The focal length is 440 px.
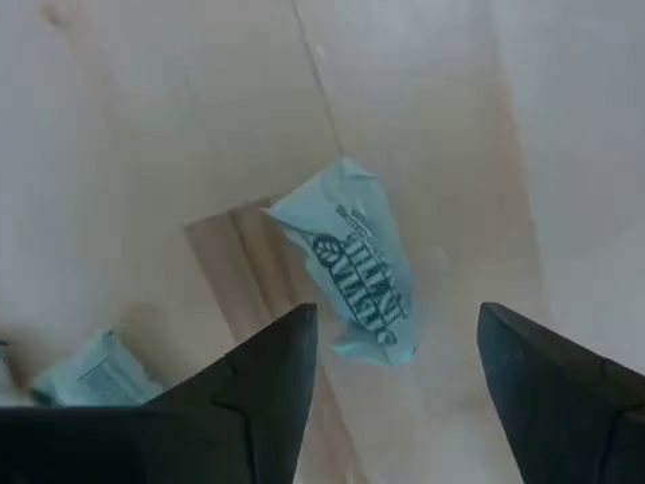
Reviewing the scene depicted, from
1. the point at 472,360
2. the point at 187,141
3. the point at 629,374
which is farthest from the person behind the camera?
the point at 472,360

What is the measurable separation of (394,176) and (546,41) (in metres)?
0.049

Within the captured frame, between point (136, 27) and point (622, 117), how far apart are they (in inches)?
4.71

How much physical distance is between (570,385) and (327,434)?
0.084 metres

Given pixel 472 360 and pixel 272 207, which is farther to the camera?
pixel 472 360

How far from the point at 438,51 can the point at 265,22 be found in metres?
0.040

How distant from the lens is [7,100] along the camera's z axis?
101 millimetres

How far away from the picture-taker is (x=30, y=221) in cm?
10.9

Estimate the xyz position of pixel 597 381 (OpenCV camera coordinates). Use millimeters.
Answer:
(42, 21, 63)

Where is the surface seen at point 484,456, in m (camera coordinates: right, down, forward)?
(0.053, 0.070, 0.137)

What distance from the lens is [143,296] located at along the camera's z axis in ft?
0.380

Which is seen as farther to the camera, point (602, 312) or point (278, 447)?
point (602, 312)

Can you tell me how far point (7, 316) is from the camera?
116mm

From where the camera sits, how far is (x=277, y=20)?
0.321 ft

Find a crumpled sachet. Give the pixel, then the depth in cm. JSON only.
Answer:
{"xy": [356, 269], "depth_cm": 10.7}

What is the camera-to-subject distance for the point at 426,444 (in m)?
0.135

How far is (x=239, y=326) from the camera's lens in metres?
0.120

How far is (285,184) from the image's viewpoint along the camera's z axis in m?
0.109
